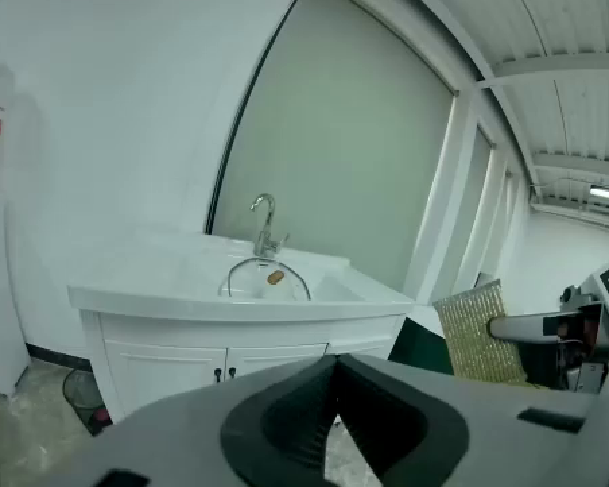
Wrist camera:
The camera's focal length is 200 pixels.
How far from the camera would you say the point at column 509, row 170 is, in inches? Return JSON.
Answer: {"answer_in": 79.9}
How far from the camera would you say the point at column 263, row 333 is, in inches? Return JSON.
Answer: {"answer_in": 18.8}
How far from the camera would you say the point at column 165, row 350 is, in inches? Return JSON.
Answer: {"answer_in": 15.2}
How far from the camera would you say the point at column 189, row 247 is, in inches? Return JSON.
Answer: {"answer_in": 30.2}
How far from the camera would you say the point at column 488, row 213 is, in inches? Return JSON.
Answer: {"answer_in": 74.1}
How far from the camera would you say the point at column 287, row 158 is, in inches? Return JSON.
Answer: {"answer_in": 41.4}
